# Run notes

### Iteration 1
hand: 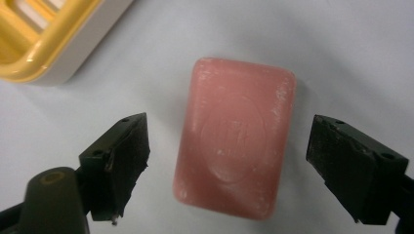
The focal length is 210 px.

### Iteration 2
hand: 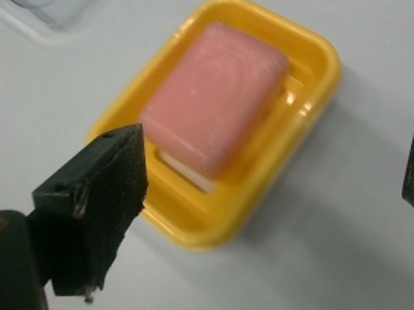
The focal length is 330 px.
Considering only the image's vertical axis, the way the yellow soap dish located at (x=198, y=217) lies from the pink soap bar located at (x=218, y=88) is down.
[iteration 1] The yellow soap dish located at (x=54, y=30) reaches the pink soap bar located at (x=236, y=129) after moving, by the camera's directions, 9.1 cm to the right, 4.9 cm down and 0.3 cm back.
